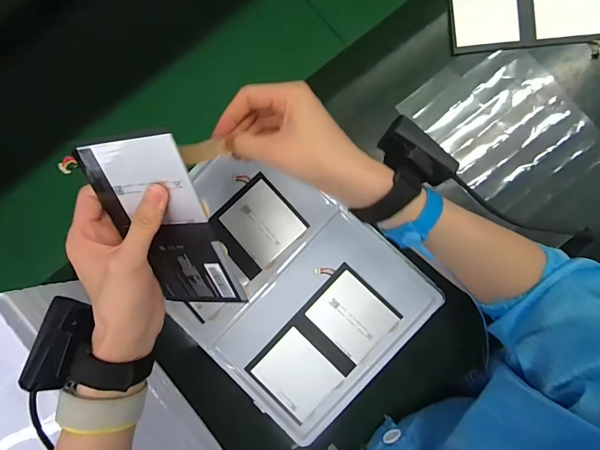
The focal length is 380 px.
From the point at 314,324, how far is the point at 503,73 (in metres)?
0.367

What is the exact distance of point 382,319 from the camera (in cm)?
44.0

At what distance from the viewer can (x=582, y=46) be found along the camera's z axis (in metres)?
0.444

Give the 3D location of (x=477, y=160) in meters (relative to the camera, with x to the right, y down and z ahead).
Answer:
(0.207, -0.075, 0.445)

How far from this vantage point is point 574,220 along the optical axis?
0.434 m

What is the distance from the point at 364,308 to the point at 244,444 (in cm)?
22.1

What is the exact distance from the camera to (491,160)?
0.443 metres

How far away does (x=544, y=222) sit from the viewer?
1.437 ft

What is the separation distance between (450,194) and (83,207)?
1.231ft

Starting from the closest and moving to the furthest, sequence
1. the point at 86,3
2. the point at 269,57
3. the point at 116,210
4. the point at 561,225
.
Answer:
the point at 116,210 → the point at 561,225 → the point at 269,57 → the point at 86,3

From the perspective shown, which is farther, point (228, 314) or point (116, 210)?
point (228, 314)

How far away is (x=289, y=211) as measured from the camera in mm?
448

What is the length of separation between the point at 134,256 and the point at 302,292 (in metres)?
0.225

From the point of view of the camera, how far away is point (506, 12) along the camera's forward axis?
45.1 cm

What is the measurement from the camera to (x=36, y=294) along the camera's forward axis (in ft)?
1.230

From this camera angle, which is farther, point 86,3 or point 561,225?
point 86,3

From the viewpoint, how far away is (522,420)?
279mm

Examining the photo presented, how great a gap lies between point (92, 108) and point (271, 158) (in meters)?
0.432

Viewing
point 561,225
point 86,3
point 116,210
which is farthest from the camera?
point 86,3

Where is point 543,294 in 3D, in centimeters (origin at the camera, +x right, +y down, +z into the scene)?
(21.1, 6.1, 33.3)

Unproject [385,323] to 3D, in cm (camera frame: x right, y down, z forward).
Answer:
(9.8, 11.5, 43.9)

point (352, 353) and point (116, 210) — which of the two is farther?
point (352, 353)

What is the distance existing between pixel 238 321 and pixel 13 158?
43.7 cm
